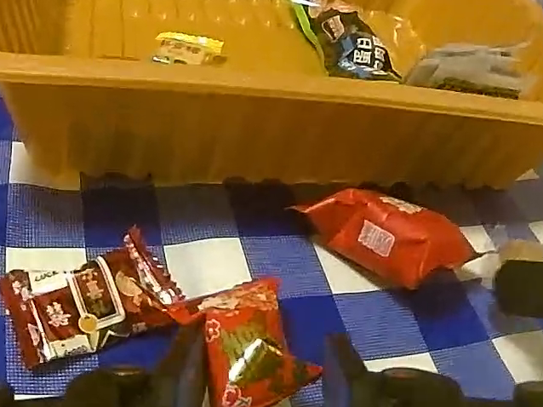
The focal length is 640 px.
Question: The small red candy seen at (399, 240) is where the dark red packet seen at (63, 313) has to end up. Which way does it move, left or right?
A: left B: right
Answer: B

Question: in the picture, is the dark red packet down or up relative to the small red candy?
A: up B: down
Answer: B

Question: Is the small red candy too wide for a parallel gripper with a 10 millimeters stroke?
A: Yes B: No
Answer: A

